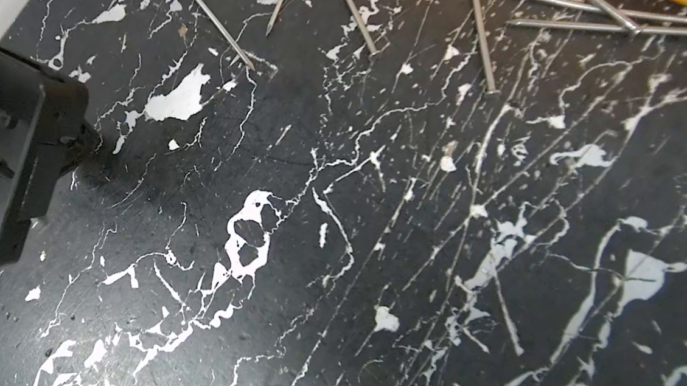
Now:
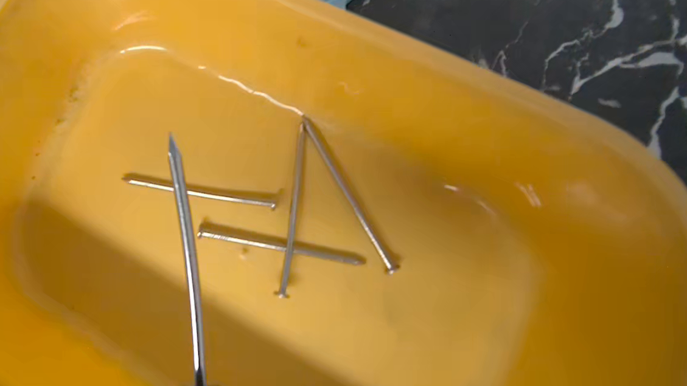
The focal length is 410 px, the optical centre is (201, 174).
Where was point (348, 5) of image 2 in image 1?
out of view
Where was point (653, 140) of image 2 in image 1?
out of view
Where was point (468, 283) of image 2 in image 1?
out of view
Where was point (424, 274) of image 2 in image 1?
out of view
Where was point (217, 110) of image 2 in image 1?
out of view
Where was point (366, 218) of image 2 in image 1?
out of view
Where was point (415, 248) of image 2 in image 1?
out of view
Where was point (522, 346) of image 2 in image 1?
out of view
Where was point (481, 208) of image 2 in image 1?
out of view
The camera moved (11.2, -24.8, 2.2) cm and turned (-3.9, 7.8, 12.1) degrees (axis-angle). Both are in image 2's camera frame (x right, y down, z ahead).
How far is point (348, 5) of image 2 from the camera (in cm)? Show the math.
Same point in image 1: out of view, so can't triangulate
Estimated depth ≈ 20.3 cm
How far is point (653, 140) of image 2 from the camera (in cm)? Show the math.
Same point in image 1: out of view, so can't triangulate
Estimated depth ≈ 17.4 cm
